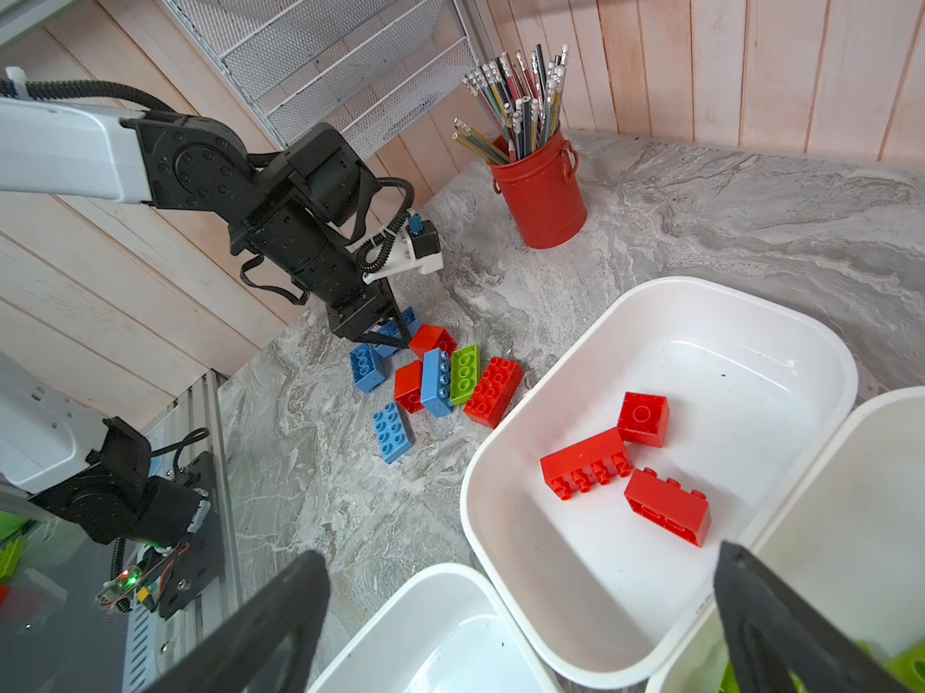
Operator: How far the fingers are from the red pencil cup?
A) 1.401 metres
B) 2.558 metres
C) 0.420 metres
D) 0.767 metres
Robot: C)
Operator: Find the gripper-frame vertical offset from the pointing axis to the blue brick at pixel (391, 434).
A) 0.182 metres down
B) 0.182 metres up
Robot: A)
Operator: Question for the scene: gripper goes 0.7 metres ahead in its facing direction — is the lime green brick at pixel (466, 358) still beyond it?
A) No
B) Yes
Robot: A)
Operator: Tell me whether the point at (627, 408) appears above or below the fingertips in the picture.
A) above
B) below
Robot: A)
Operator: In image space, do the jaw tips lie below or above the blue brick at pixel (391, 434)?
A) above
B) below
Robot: B)
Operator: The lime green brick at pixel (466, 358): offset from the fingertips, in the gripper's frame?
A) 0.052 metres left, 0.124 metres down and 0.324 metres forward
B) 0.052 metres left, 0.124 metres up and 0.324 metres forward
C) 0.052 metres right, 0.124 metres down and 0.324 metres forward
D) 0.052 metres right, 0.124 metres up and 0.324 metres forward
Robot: A)
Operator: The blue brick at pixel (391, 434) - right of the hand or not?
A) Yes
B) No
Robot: B)
